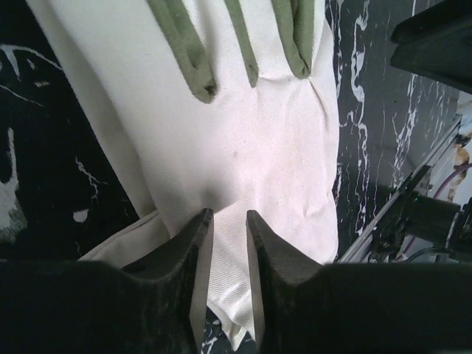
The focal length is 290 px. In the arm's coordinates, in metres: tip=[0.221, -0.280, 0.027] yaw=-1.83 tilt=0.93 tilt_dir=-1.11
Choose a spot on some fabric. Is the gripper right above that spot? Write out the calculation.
Fabric: pixel (256, 149)
Where the gripper would land: (221, 212)
Gap right in the image ≈ 0.026 m
Gap up in the image ≈ 0.030 m
Image right, in the arm's axes = (cos(yaw), sin(yaw)) = (cos(-1.83), sin(-1.83)) = (-0.256, -0.967)
Image up, in the arm's axes = (-sin(yaw), cos(yaw)) = (0.967, -0.256)
Move = gap right × image right + gap up × image up = 0.026 × (-0.256, -0.967) + 0.030 × (0.967, -0.256) = (0.022, -0.033) m
Target = tip + move = (0.221, -0.280) + (0.022, -0.033) = (0.243, -0.313) m
Length of the move = √(0.022² + (-0.033)²) = 0.040 m
Lined up (within 0.02 m)? 0.040 ≥ 0.02, so no
